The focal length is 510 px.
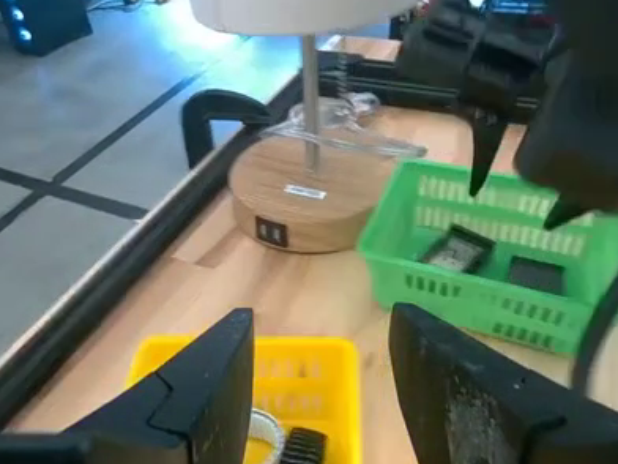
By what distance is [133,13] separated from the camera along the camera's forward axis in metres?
3.610

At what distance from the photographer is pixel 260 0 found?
279 mm

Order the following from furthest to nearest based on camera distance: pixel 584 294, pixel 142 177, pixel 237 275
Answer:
pixel 142 177, pixel 237 275, pixel 584 294

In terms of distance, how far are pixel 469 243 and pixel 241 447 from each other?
317 millimetres

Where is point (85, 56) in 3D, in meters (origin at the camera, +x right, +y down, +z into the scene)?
(-1.376, -1.084, 3.072)

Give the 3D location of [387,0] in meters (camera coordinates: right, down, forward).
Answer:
(0.044, -0.130, 0.291)

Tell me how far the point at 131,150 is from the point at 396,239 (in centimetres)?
203.7

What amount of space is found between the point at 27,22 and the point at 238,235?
3.296 metres

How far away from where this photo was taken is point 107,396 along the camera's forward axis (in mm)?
306

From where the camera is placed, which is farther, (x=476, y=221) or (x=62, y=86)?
(x=62, y=86)

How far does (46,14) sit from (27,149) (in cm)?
130.4

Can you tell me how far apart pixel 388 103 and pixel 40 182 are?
187.7cm

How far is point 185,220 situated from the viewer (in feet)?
1.403

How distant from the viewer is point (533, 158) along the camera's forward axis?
20.1cm

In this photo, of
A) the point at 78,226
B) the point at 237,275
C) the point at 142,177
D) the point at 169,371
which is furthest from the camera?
the point at 142,177

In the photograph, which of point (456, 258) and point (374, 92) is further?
point (374, 92)

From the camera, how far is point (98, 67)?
291.6 centimetres

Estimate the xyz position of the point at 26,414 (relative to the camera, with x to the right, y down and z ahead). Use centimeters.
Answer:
(-17.2, 11.0, 29.7)

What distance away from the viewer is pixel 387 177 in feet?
1.361

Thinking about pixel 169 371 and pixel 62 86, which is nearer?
pixel 169 371

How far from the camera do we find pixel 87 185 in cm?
200.6

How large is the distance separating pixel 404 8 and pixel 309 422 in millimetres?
243

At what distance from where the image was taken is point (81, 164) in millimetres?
2121
